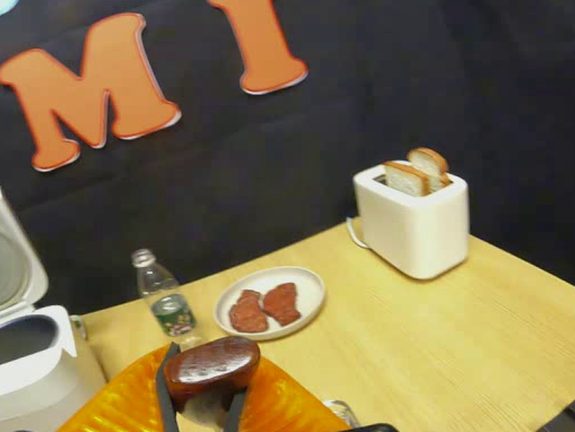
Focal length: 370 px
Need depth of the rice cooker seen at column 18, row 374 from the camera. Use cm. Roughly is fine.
28

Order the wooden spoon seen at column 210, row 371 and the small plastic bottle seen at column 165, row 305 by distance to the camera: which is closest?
wooden spoon

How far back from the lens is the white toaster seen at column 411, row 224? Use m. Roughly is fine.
0.52

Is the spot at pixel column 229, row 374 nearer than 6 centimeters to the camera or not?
No.

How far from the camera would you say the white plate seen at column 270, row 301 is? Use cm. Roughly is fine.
63

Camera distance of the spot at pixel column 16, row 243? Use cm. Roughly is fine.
45

